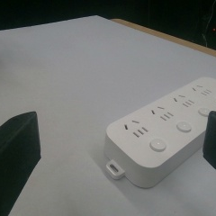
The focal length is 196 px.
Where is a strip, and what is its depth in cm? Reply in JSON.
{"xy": [174, 125], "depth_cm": 20.7}
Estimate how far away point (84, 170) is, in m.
0.197
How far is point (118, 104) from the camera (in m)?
0.285
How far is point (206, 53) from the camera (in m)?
0.449
